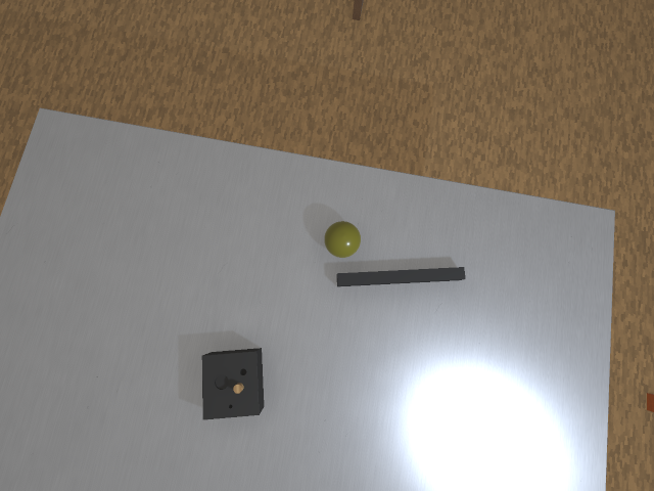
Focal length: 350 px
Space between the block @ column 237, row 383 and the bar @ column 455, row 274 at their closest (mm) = 150
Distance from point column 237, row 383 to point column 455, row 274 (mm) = 358
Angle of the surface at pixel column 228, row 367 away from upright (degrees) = 90
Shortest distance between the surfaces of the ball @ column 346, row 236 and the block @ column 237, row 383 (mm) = 178
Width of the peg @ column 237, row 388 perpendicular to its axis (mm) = 12
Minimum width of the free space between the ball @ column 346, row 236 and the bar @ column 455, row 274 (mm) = 24
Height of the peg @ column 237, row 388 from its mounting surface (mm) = 10
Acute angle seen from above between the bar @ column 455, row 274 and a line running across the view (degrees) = 3
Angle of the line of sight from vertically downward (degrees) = 10
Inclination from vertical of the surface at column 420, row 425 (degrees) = 90
